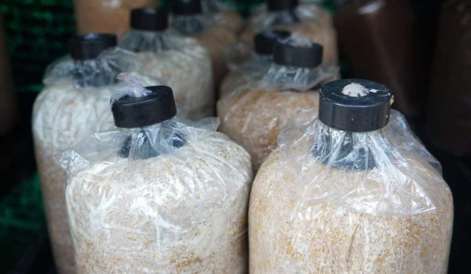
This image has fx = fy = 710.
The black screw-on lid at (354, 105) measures 4 cm across.
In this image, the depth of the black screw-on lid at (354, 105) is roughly 35 cm.
